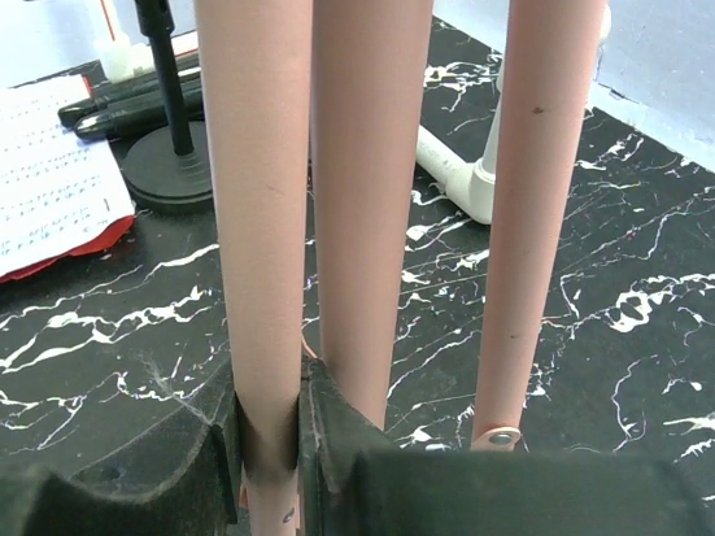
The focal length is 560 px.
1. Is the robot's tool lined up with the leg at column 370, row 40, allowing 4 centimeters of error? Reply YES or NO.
NO
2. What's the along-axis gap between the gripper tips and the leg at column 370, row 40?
About 0.5 centimeters
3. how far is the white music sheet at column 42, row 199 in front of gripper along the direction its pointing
About 29.5 centimeters
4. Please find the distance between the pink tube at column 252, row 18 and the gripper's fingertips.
About 9.7 centimeters
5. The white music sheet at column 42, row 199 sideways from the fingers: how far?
Left 20.9 centimeters
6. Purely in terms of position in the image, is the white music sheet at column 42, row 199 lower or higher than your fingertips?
Higher
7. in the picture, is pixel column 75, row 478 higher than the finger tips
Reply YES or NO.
NO
